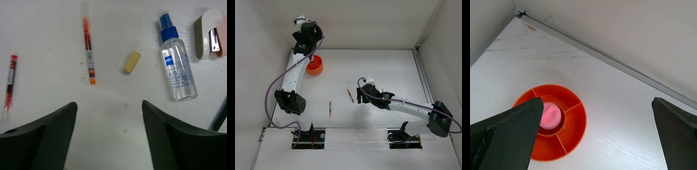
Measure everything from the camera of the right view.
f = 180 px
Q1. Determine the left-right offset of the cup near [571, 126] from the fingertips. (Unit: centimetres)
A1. left 6.9 cm

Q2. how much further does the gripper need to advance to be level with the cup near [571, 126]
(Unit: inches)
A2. 3.9 in

